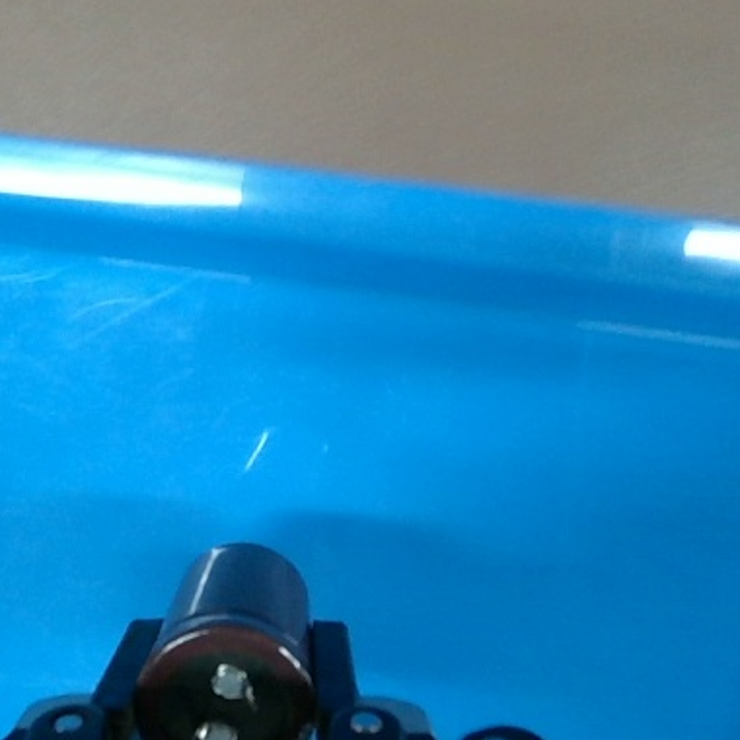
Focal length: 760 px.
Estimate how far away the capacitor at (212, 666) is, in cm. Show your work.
Physical span ≈ 2.7 cm
Edge pixels: (145, 666), (308, 666)
Span in pixels = 308 - 145 = 163 px
Depth = focal length * physical span / span in pixels = 760 * 2.7 / 163 = 12.6 cm
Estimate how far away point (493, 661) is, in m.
0.204
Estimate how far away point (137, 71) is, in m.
0.179
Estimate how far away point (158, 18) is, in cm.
17.6
